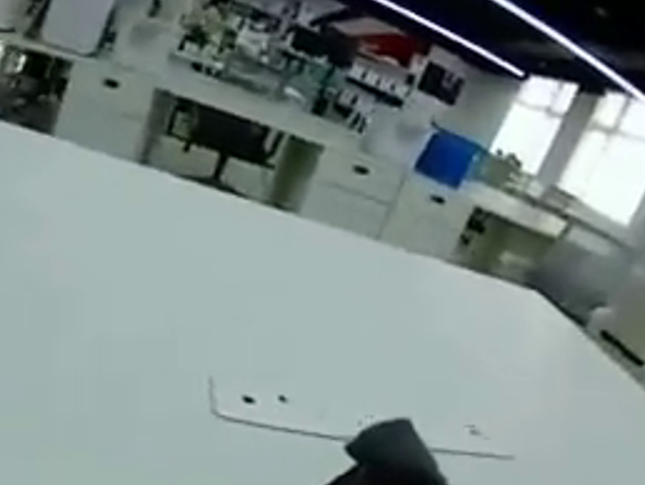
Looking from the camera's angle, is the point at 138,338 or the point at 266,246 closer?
the point at 138,338

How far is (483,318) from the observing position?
0.845 m

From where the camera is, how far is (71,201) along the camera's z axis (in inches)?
25.86

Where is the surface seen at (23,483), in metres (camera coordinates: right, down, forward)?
(-0.187, 0.134, 0.255)

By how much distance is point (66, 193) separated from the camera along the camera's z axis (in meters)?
0.677

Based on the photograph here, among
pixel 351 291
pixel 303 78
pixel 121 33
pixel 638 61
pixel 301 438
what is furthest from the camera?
pixel 303 78

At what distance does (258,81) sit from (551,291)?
93.98 inches

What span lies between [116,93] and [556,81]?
18.015 ft

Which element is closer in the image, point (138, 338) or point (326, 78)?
point (138, 338)

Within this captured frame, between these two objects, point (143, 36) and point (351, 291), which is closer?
point (351, 291)

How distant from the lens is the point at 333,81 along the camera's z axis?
5934 millimetres

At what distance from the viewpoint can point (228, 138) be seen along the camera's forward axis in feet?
10.747

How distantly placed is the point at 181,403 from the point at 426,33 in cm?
644.4

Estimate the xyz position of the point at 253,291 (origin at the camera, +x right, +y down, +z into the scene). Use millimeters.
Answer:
(-83, 57, 627)

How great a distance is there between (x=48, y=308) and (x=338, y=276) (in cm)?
44.8

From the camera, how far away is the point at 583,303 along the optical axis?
2.387 metres

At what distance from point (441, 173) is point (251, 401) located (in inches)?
94.68

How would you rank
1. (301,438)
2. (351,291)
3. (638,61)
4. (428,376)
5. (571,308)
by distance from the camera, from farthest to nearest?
(638,61) > (571,308) > (351,291) > (428,376) > (301,438)

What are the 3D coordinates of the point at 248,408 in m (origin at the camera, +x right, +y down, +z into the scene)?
(-0.064, 0.132, 0.413)

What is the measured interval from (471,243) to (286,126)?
1657mm

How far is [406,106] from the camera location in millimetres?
2505

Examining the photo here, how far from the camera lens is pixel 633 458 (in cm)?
53.3

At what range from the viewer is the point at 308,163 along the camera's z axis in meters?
2.503
